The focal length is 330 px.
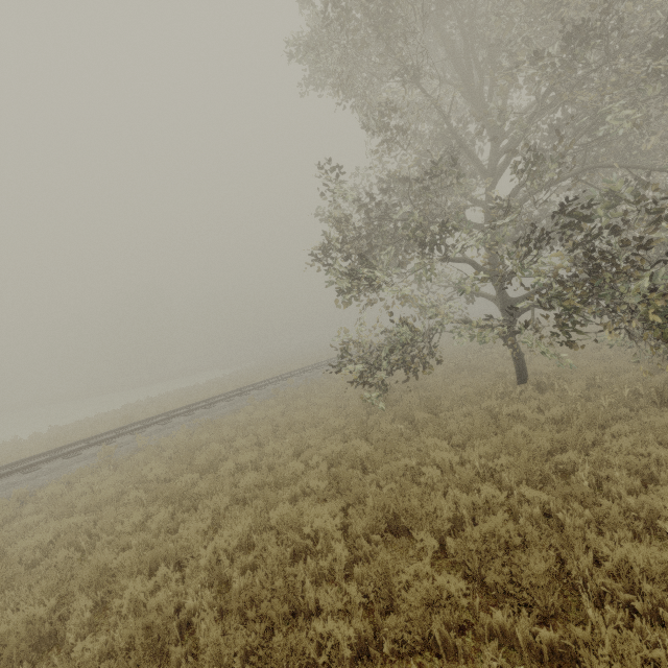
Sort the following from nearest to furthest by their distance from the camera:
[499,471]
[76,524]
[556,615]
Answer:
[556,615] → [499,471] → [76,524]

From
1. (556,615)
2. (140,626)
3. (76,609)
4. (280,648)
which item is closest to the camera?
(280,648)

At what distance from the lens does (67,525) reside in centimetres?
761

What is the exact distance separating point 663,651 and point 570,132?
15.6 metres

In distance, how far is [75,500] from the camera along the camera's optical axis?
366 inches

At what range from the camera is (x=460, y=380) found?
46.2 ft

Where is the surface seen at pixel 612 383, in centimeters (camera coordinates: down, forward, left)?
(163, 1095, -912)

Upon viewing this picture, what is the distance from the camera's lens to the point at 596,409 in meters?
8.13

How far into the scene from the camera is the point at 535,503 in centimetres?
551

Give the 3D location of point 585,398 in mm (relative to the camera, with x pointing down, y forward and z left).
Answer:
(1899, 9883, -7428)

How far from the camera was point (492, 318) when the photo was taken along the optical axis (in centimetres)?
1060

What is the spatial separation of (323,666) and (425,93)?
1354 centimetres

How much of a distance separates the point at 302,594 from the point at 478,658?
2.16 m

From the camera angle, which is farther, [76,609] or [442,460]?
[442,460]

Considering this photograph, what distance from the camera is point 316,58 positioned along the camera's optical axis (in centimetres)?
1037

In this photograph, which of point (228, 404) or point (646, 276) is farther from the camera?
point (228, 404)

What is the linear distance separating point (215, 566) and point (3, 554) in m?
5.55

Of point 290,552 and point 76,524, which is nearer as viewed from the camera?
point 290,552

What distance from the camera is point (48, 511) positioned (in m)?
8.98

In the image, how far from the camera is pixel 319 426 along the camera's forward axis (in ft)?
39.2
